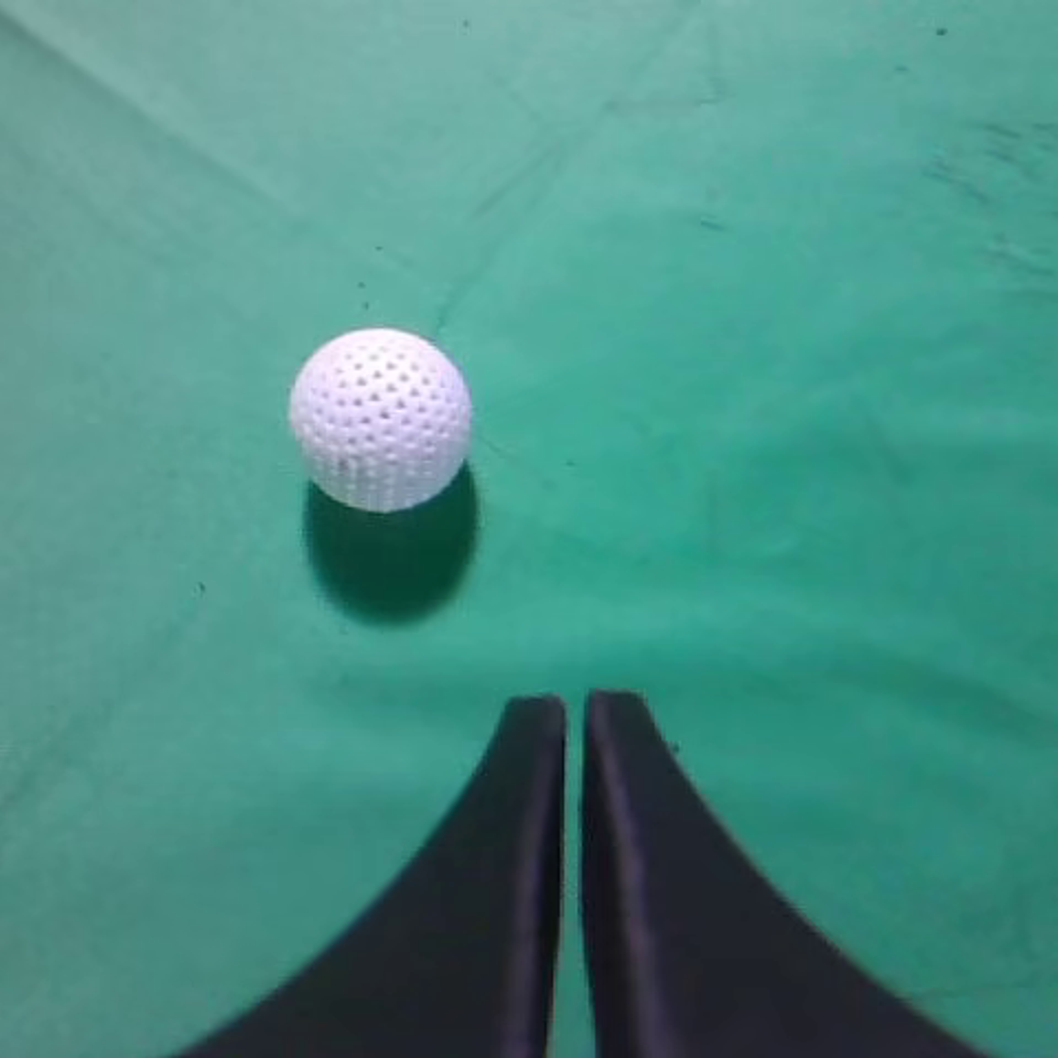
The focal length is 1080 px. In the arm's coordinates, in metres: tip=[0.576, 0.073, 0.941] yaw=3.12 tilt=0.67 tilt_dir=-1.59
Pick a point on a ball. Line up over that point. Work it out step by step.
Ball: at (380, 402)
Spot straight below the gripper: (574, 804)
Offset right in the picture ≈ -0.041 m
Offset up in the picture ≈ 0.078 m
Picture right, in the arm's axes = (cos(yaw), sin(yaw)) = (cos(3.12), sin(3.12)) = (-1.000, 0.022)
Picture up, in the arm's axes = (-sin(yaw), cos(yaw)) = (-0.022, -1.000)
Move = offset right · picture right + offset up · picture up = -0.041 · (-1.000, 0.022) + 0.078 · (-0.022, -1.000) = (0.039, -0.079) m
Target = tip + move = (0.576, 0.073) + (0.039, -0.079) = (0.615, -0.006) m
Length of the move = √(0.039² + (-0.079)²) = 0.088 m
Lined up to begin with (within 0.02 m)? 0.088 ≥ 0.02, so no
